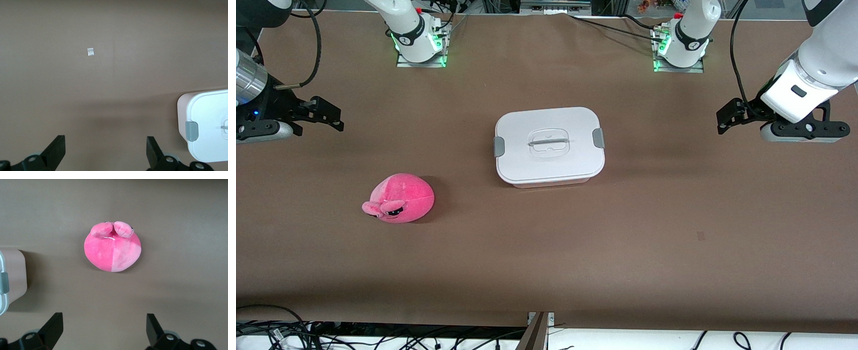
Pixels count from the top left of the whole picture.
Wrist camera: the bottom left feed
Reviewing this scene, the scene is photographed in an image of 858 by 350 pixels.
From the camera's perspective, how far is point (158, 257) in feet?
1.677

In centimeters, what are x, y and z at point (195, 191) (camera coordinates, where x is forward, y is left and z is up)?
(47.3, -27.5, 24.7)

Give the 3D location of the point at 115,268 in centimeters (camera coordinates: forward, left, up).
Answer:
(44.5, -0.6, -1.4)

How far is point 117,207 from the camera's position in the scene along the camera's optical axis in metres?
0.494

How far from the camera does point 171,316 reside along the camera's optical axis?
538 millimetres

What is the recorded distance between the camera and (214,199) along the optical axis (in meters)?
0.474

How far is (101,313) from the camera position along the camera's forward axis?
1.812ft

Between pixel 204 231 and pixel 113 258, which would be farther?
pixel 204 231

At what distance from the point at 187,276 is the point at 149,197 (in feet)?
1.022

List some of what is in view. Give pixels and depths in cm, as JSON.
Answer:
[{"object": "toy", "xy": [112, 249], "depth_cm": 40.9}, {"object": "box", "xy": [12, 275], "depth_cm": 43.7}]

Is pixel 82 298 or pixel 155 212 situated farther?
pixel 82 298

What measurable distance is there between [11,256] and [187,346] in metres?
0.507

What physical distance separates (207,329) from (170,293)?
0.207 metres

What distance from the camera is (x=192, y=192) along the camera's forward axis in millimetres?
474

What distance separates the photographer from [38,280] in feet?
1.797

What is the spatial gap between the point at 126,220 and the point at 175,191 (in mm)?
190

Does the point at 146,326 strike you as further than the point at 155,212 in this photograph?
No

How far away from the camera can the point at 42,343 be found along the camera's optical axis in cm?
10.6
